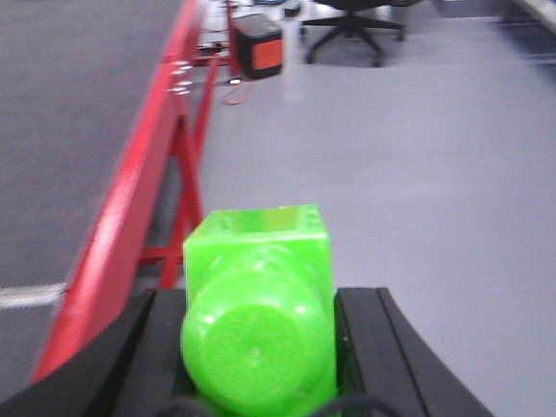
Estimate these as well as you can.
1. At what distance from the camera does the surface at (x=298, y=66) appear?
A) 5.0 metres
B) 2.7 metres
B)
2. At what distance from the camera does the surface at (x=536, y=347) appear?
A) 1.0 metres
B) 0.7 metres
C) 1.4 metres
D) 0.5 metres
C)
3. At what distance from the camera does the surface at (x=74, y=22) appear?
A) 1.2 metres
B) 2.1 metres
A)
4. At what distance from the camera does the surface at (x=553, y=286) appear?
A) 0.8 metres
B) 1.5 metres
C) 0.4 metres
B)
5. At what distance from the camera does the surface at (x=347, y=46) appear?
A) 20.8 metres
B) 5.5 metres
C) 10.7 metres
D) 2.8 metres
D)
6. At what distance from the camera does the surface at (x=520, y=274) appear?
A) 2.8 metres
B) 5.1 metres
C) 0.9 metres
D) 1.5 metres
D)
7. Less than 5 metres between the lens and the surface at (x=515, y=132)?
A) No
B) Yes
B)
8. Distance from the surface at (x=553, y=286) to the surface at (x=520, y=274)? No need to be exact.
0.1 metres.
